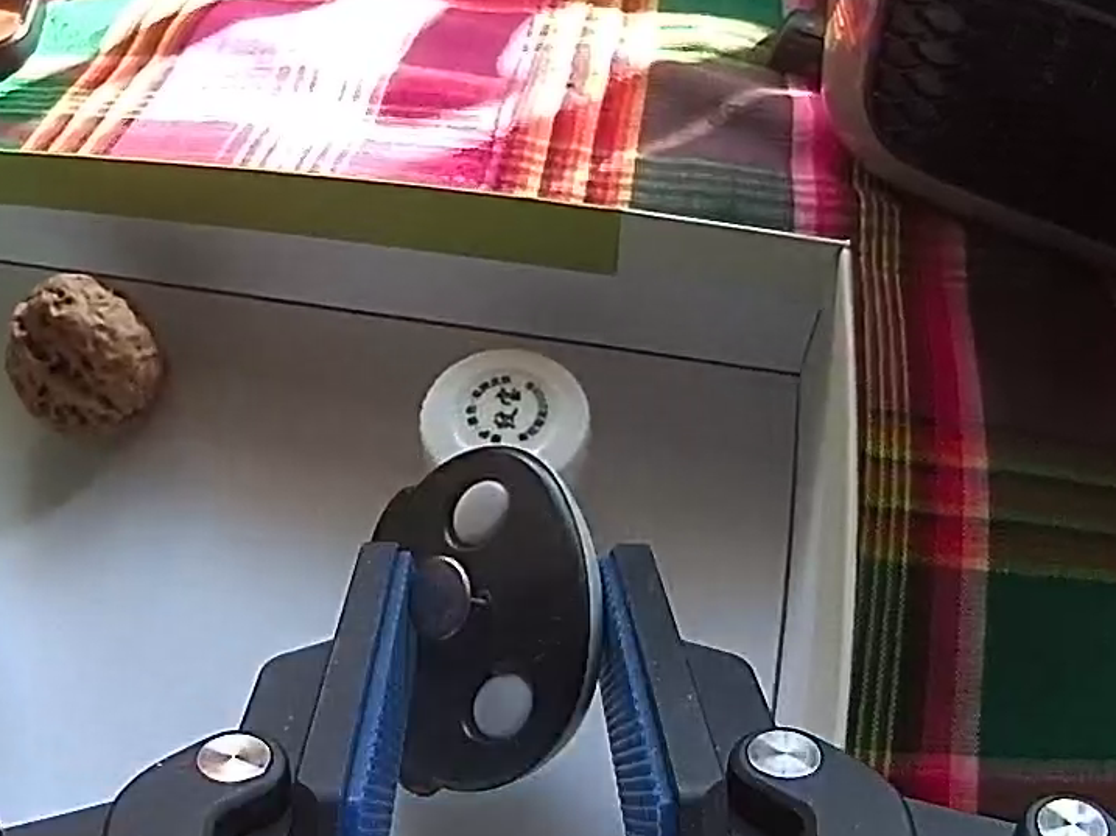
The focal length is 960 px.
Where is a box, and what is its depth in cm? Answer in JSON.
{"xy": [129, 614], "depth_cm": 15.0}
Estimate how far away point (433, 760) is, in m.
0.112
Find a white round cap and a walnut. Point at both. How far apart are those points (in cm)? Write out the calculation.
White round cap: pixel (505, 408), depth ≈ 15.0 cm
Walnut: pixel (80, 357), depth ≈ 15.6 cm
Gap in the image plane ≈ 7.4 cm
Depth gap = 15.6 - 15.0 = 0.6 cm
Total distance = √(gap in the image plane² + depth gap²) = √(7.4² + 0.6²) = 7.4 cm
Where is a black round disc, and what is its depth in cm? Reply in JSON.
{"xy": [497, 635], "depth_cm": 11.4}
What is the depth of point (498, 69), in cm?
24.1
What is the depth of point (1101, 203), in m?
0.167
